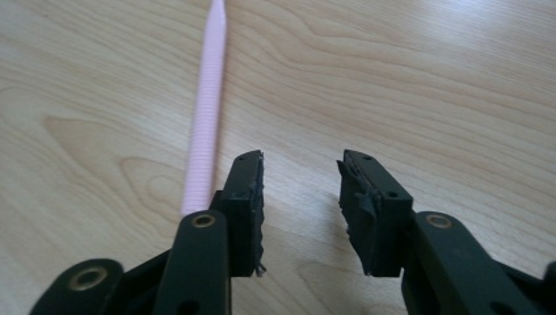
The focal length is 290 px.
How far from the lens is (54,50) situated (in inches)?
7.05

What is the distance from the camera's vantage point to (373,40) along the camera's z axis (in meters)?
0.164

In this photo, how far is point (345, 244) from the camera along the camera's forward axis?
11.9cm

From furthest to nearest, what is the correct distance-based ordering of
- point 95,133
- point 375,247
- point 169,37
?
point 169,37 > point 95,133 > point 375,247

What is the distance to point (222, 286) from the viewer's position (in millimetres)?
50

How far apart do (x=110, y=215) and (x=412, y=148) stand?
144mm

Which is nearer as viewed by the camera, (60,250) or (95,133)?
(60,250)

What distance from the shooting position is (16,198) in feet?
0.449

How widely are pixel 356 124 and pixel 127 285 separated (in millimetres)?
118

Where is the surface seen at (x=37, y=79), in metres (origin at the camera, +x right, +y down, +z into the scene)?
(-0.144, -0.047, 0.170)

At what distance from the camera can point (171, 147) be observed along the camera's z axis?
14.3cm

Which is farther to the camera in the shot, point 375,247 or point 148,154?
point 148,154

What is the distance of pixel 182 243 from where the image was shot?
0.200ft

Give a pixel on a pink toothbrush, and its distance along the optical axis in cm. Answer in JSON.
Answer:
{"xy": [206, 112], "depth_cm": 14.7}

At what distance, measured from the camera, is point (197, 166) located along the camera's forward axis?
133mm

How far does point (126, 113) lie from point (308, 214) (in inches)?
4.38

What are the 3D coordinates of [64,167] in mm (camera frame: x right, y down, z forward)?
(-107, 5, 143)

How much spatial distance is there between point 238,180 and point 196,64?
0.110 m
